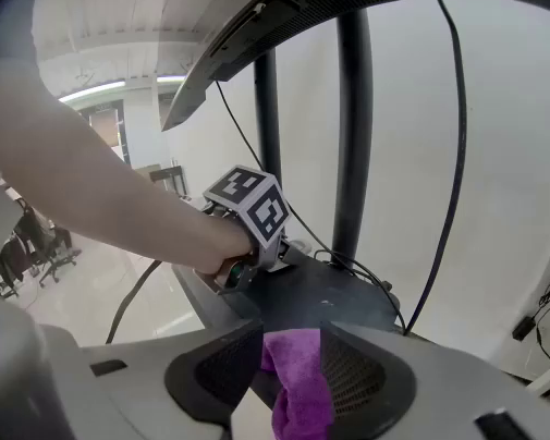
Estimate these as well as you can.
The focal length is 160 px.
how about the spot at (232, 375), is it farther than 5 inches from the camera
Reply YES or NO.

NO

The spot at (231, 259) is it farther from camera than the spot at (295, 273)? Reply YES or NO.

NO

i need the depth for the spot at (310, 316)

about 8.0 inches

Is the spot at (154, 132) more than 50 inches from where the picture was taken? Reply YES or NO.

YES

